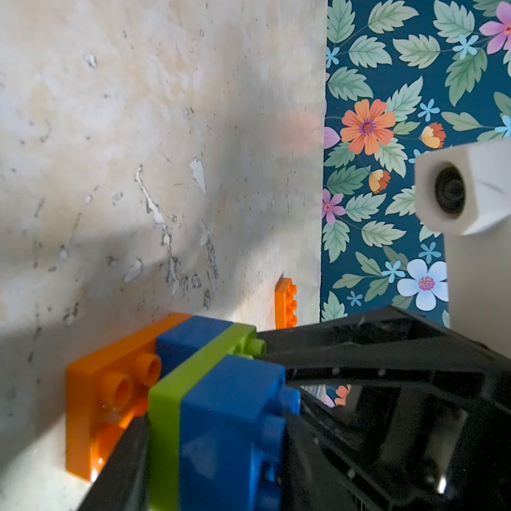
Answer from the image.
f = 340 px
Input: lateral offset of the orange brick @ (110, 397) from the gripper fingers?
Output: It comes to 3.0 centimeters to the left.
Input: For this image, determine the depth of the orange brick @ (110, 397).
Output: Its depth is about 9.6 centimeters.
